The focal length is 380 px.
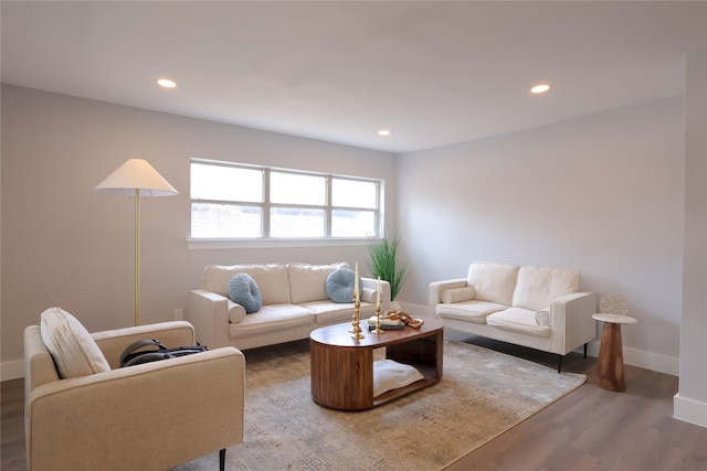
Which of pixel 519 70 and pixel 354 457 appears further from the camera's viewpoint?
pixel 519 70

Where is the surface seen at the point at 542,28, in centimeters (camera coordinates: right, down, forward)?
(109, -119, 218)

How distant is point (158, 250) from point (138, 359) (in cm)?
218

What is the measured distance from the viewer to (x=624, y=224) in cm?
368

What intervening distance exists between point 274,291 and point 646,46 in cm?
369

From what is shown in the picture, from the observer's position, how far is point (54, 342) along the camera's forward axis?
1.67 m

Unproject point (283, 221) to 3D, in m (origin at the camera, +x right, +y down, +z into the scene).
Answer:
(-0.90, -0.18, 4.90)

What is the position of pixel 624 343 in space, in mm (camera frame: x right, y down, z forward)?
(2610, 1042, 3664)

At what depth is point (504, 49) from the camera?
8.00ft

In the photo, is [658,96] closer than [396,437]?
No

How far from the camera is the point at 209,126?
13.7 ft

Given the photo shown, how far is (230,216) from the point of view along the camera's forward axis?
176 inches

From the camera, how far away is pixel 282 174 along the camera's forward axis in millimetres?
4883

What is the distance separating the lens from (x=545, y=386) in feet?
10.1

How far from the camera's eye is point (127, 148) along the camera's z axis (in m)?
3.68

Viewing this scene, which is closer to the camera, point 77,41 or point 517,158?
point 77,41

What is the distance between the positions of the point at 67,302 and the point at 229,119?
2.33m

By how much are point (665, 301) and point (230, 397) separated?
377 cm

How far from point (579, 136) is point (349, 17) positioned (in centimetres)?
303

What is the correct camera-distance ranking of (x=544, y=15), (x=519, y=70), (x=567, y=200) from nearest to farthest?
(x=544, y=15) < (x=519, y=70) < (x=567, y=200)

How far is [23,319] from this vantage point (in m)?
3.23

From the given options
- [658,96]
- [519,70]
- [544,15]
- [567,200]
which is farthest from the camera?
[567,200]

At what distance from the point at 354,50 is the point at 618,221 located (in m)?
3.06
